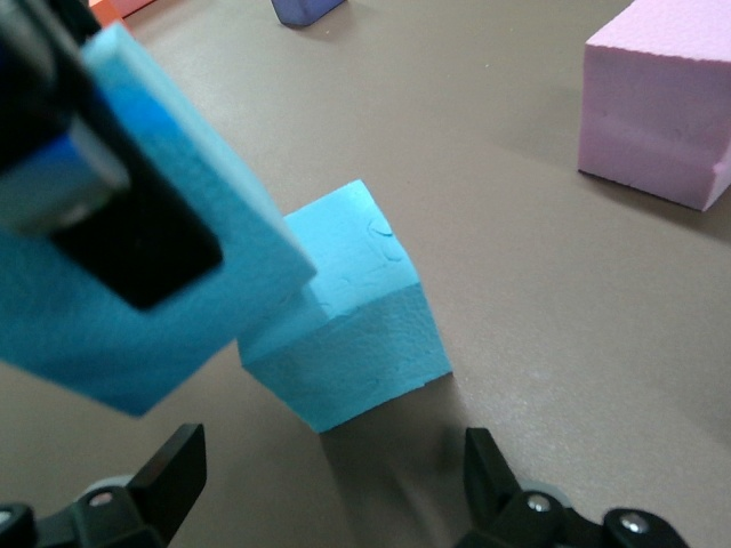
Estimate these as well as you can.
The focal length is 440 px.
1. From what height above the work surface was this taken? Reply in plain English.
The lens's height over the work surface is 0.163 m.
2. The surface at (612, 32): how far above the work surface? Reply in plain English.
Measured up from the work surface, the surface at (612, 32) is at 0.065 m.
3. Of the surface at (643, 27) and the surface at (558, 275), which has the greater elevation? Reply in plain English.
The one that's higher is the surface at (643, 27).
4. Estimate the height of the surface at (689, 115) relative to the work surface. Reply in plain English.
Relative to the work surface, the height of the surface at (689, 115) is 0.043 m.
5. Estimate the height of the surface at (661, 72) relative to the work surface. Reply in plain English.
The surface at (661, 72) is 0.057 m above the work surface.
